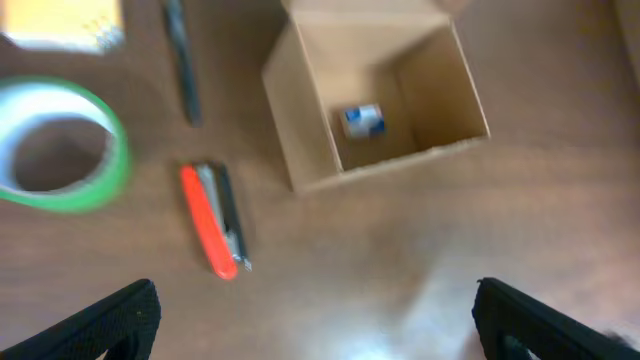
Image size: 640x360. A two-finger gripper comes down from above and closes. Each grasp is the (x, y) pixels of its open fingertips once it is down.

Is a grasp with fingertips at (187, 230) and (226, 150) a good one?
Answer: No

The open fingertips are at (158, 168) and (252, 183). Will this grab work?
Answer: Yes

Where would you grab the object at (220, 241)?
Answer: [[181, 229], [247, 211]]

